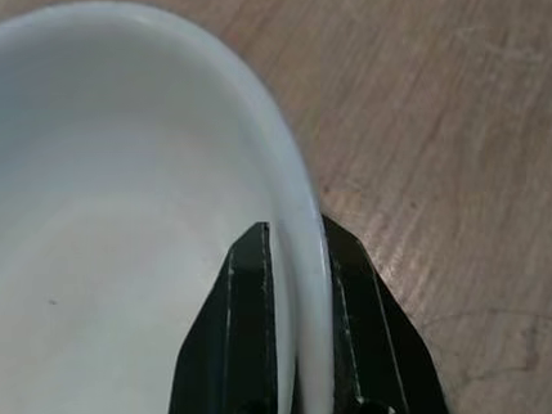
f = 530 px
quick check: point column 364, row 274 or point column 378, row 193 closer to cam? Point column 364, row 274.
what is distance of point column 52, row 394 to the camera 12.8 cm.
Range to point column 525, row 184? 13.0 cm.
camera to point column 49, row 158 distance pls 14.2 cm.
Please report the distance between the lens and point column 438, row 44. 15.4 cm.
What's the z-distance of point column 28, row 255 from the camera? 14.4 cm.
